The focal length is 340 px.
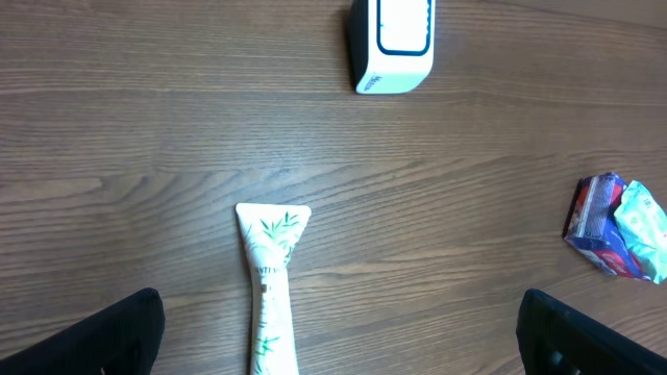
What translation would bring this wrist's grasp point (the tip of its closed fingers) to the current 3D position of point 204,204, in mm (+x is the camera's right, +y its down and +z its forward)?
(-136, -17, 257)

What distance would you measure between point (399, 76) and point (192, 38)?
237 millimetres

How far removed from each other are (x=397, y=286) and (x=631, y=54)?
2.255 feet

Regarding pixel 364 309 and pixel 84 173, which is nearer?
pixel 84 173

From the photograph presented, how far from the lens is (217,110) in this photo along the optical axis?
14.50 inches

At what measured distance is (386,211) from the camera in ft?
1.404

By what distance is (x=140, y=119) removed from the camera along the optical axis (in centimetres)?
34.0

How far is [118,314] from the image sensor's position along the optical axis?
0.253ft

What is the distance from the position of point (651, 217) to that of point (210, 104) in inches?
25.06

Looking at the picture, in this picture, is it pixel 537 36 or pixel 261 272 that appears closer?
pixel 261 272

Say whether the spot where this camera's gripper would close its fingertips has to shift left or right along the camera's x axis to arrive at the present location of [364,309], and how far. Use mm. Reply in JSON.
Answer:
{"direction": "right", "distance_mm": 35}

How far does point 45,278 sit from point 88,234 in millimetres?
48

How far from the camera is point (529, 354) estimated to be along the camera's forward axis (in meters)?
0.086

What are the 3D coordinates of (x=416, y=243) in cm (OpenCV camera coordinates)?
(10.4, 7.1, 43.8)

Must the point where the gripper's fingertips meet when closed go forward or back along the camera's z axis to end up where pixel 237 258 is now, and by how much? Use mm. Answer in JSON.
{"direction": "forward", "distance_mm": 263}

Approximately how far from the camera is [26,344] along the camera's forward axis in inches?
11.33

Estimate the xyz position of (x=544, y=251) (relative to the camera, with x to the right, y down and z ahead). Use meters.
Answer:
(0.323, 0.097, 0.520)

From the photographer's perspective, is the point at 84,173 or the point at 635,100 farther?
the point at 635,100

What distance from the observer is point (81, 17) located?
332 millimetres

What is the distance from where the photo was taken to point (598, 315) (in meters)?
0.546

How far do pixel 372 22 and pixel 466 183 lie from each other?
9.99 inches

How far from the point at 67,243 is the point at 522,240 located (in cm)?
56.4

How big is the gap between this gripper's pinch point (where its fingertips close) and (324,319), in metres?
0.310

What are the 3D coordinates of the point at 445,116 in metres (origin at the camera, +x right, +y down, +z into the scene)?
(0.156, -0.103, 0.480)

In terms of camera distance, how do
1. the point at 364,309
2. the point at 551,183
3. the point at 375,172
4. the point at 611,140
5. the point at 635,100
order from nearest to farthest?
the point at 364,309 → the point at 375,172 → the point at 551,183 → the point at 611,140 → the point at 635,100

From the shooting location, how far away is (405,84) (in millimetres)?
423

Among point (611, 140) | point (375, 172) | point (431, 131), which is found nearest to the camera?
point (375, 172)
